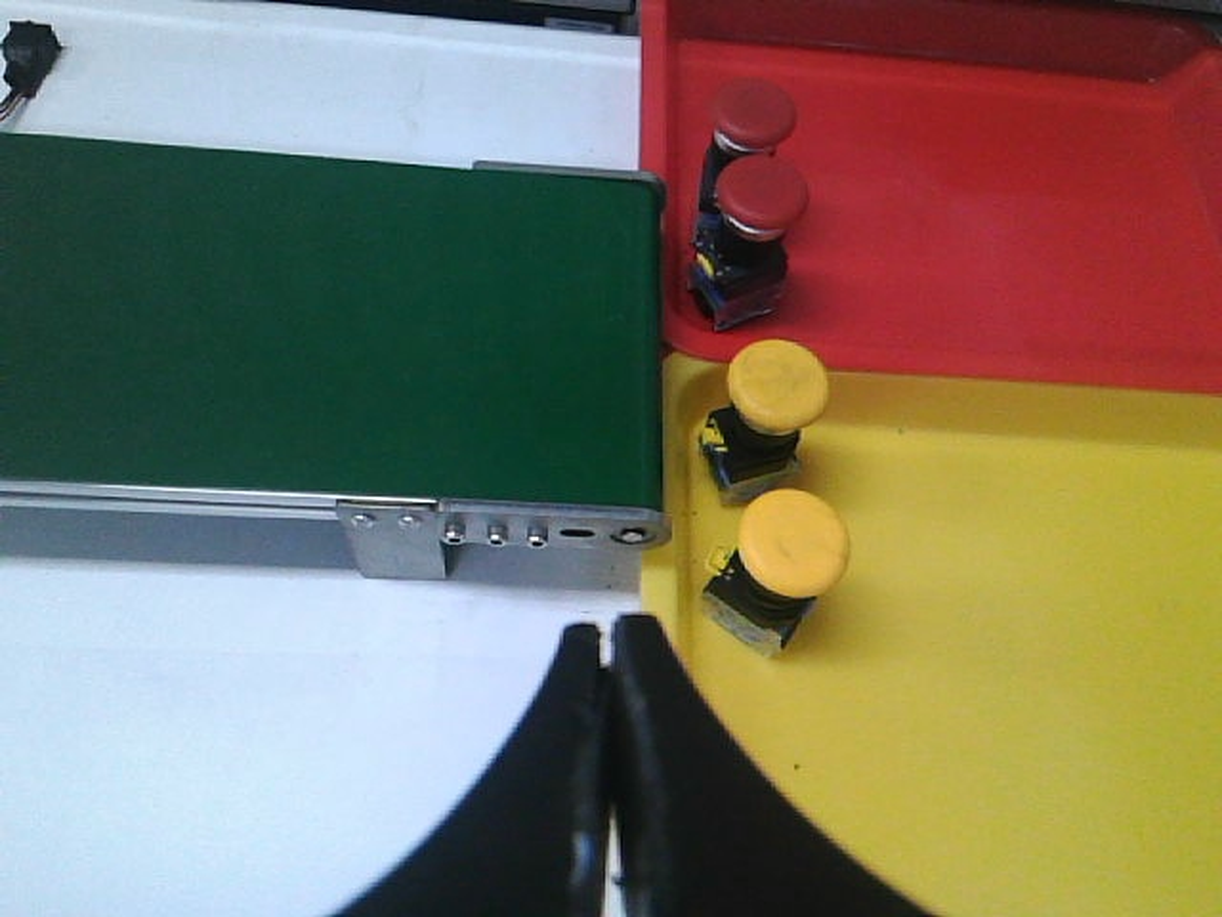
**What's the camera depth reading for the red tray at 1007,161, in m?**
0.505

**What's the camera depth reading for the yellow tray at 990,711, in m?**
0.363

**What's the camera depth reading for the red button at 753,109, in m?**
0.403

**What's the camera depth reading for the yellow button at 791,535, in m?**
0.311

